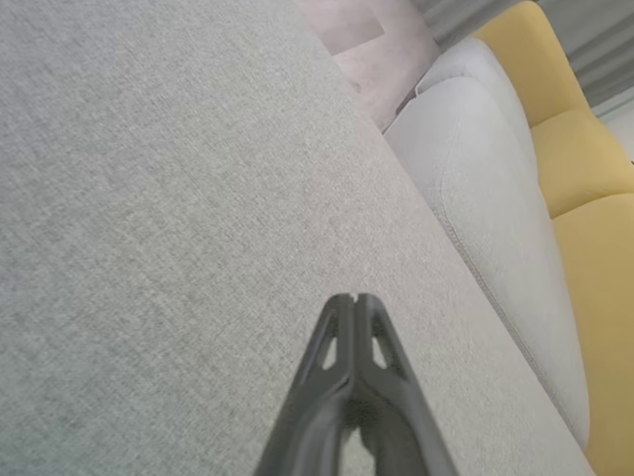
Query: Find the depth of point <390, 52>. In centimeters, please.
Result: Roughly 215.2 cm.
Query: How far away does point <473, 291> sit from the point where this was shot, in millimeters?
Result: 415 mm from the camera.
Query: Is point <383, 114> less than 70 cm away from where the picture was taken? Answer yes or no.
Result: No
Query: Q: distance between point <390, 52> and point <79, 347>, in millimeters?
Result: About 2233 mm apart.
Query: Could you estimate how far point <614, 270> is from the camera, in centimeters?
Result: I'd say 116.4 cm.
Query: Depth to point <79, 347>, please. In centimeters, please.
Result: Estimated at 13.6 cm.
